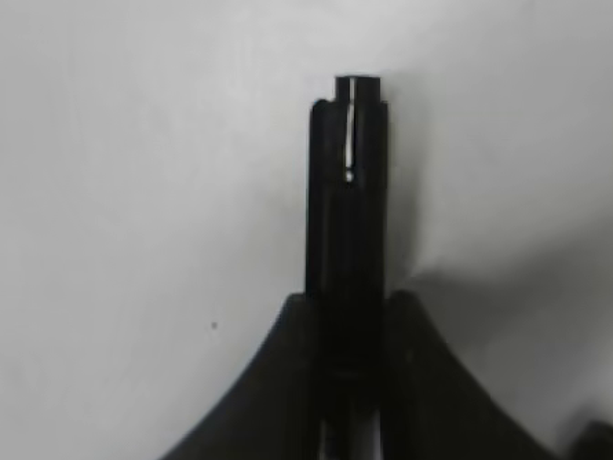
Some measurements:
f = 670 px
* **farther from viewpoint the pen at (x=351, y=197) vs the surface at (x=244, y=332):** the surface at (x=244, y=332)
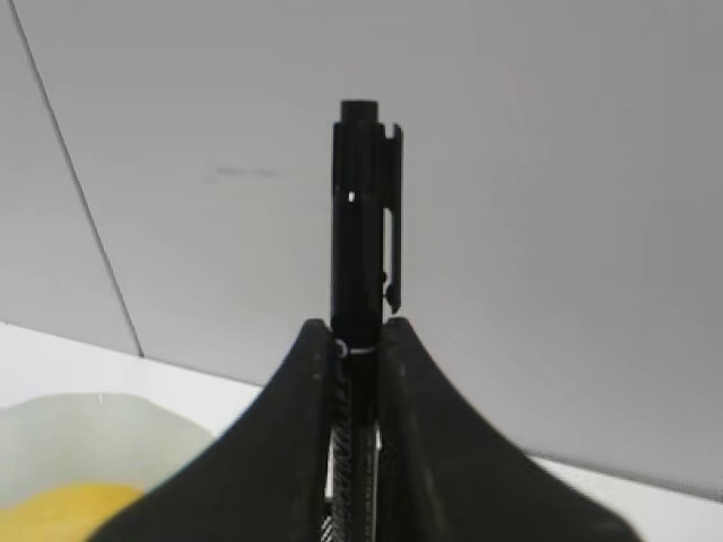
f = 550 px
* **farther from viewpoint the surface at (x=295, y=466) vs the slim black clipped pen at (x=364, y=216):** the slim black clipped pen at (x=364, y=216)
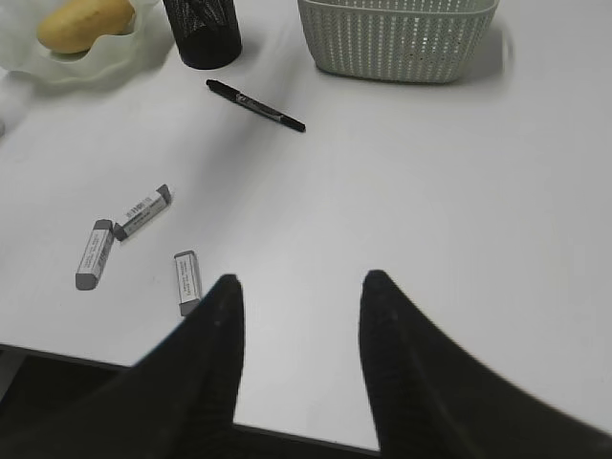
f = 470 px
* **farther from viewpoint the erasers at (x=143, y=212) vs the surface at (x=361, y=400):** the erasers at (x=143, y=212)
